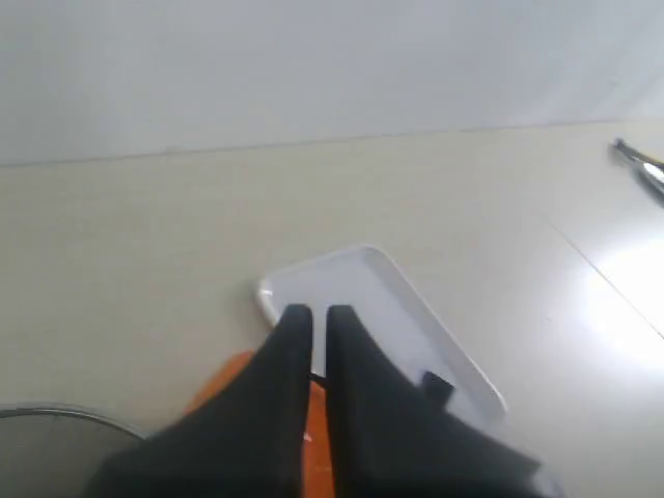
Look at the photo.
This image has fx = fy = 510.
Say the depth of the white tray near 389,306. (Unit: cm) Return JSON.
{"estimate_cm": 60}
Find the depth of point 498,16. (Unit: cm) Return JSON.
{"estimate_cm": 77}
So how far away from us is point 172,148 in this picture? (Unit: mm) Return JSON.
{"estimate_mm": 622}
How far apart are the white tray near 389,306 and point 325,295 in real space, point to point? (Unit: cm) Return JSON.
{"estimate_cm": 8}
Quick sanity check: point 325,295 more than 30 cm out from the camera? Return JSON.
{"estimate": true}
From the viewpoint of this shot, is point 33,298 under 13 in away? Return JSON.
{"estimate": false}
